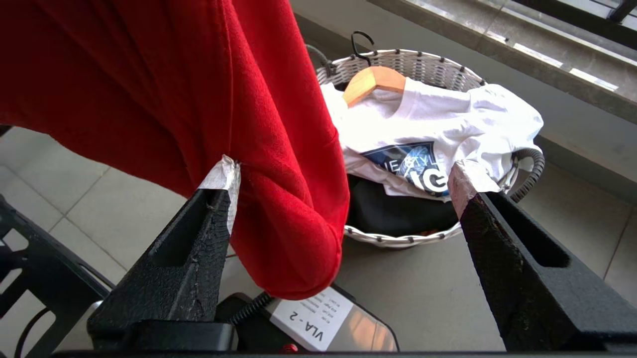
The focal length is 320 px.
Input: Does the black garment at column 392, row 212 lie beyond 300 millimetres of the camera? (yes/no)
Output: Yes.
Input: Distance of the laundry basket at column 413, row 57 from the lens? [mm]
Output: Around 587 millimetres.
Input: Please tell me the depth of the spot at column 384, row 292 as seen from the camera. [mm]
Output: Around 762 millimetres.
